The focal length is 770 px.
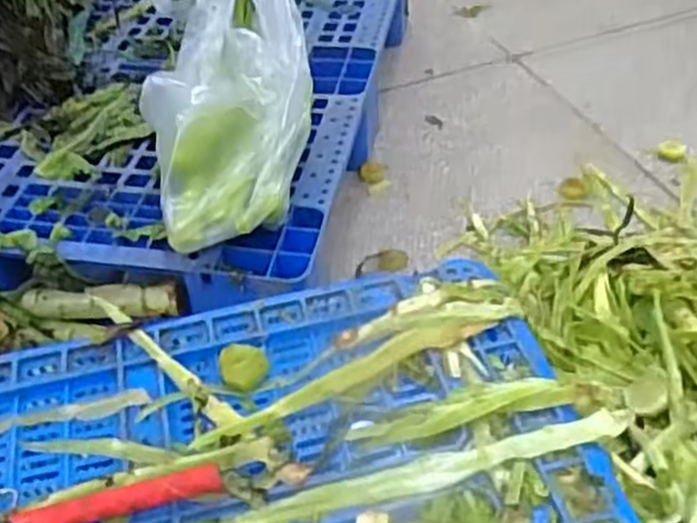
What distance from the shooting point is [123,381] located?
56.4 cm

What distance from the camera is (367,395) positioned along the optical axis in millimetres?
556

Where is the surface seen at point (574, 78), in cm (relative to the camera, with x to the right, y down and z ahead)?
(42.9, -34.8, 150.3)

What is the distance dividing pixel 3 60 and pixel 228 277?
58.9cm

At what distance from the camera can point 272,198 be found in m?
0.968

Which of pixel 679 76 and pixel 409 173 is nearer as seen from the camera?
pixel 409 173

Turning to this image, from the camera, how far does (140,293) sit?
1.016m

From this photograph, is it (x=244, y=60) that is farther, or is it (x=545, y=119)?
(x=545, y=119)

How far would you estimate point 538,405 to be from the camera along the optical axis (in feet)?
1.757

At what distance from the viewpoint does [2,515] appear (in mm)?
484

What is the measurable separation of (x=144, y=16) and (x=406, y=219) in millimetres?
683

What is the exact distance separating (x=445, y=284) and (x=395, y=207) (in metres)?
0.651

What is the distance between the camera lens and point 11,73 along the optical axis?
4.007 ft

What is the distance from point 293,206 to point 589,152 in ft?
1.956

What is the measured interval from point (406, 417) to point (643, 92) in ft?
3.744

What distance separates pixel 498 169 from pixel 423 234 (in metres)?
0.220

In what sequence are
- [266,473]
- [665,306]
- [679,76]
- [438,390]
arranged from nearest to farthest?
[266,473] → [438,390] → [665,306] → [679,76]

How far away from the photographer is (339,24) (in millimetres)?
1418

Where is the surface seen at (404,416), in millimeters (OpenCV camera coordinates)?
(39, 108, 537)

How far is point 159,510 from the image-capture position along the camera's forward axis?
0.484 m

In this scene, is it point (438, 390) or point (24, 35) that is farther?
point (24, 35)

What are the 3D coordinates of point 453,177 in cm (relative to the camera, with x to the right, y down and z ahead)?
(17.7, -14.3, 132.1)

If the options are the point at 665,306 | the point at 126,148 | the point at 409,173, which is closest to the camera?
the point at 665,306
